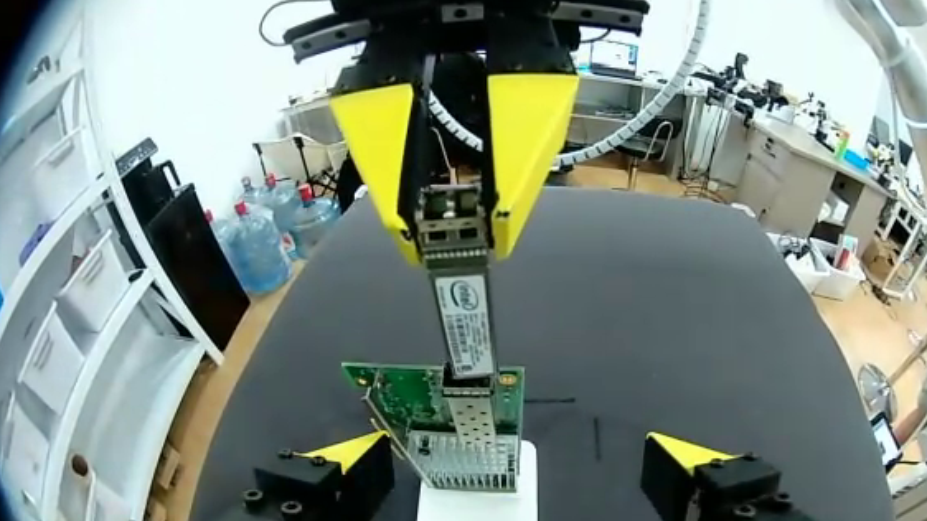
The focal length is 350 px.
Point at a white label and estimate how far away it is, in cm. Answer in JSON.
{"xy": [461, 294], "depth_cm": 9.0}
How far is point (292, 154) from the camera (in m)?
1.473
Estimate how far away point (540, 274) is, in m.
0.376
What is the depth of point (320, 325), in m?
0.323
